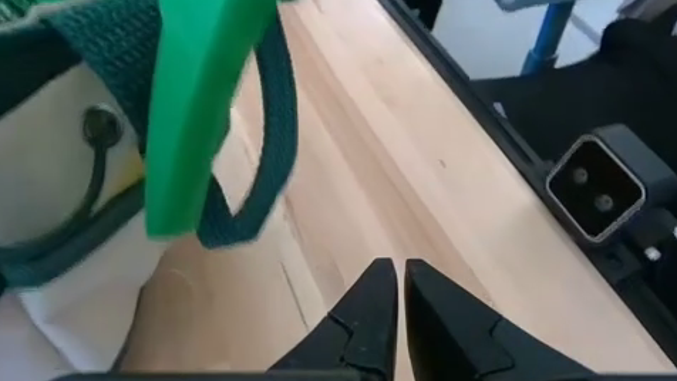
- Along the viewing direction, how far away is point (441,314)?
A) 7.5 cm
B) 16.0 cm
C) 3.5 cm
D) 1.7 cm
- A
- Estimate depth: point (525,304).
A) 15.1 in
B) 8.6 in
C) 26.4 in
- B
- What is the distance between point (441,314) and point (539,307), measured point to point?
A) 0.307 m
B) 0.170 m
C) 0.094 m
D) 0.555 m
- B
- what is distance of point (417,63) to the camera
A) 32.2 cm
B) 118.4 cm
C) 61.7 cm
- A
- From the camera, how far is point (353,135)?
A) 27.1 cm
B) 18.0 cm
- A
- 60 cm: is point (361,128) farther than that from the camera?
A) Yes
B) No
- B
